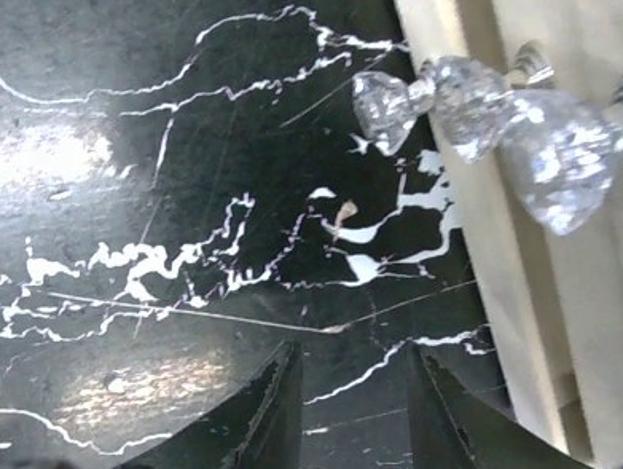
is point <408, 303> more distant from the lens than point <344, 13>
Yes
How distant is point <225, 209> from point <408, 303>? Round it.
About 6 cm apart.
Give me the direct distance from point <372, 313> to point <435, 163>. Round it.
Estimated: 5 cm.
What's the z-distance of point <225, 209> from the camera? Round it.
It's about 16 cm away.
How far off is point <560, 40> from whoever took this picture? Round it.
10 cm, roughly.
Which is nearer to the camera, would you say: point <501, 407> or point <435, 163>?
That would be point <435, 163>.
